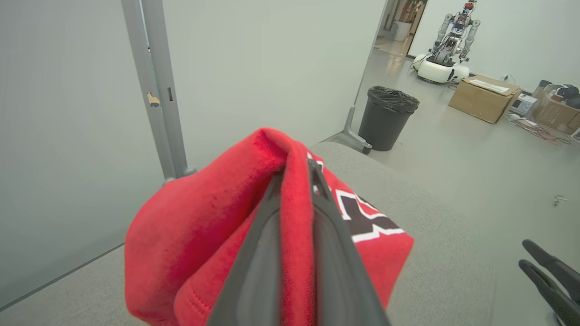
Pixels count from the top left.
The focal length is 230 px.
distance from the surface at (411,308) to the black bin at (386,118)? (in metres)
1.103 metres
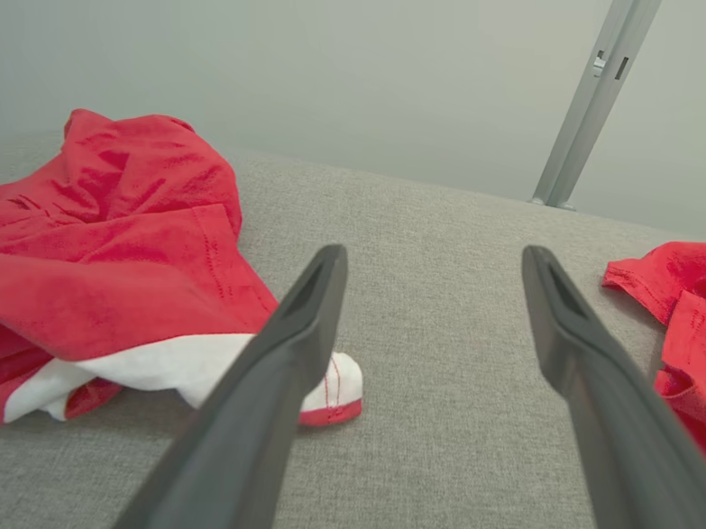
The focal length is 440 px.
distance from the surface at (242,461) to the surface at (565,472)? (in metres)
0.190 metres
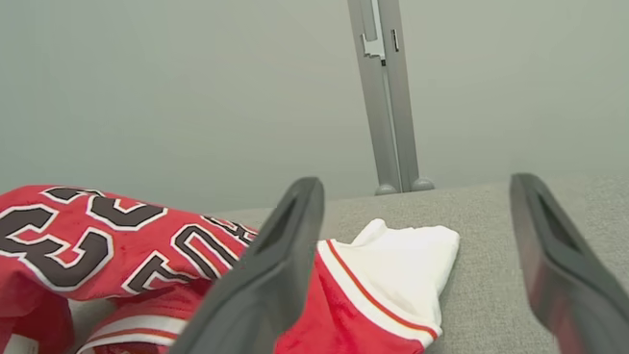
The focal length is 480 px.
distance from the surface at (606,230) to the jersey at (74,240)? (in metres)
0.392 metres
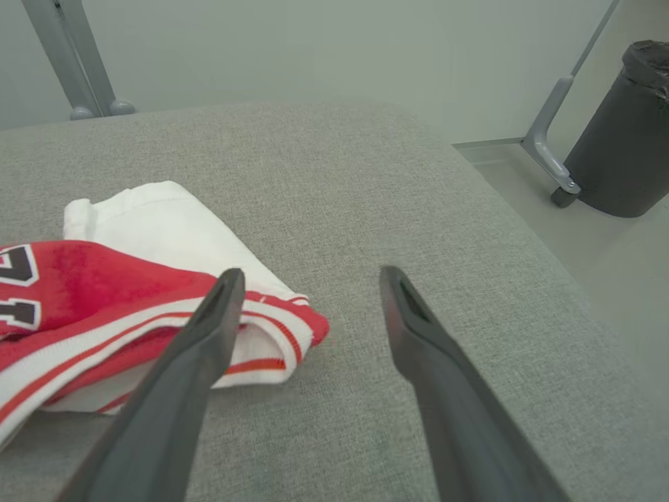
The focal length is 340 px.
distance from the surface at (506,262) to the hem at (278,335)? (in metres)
0.201 metres
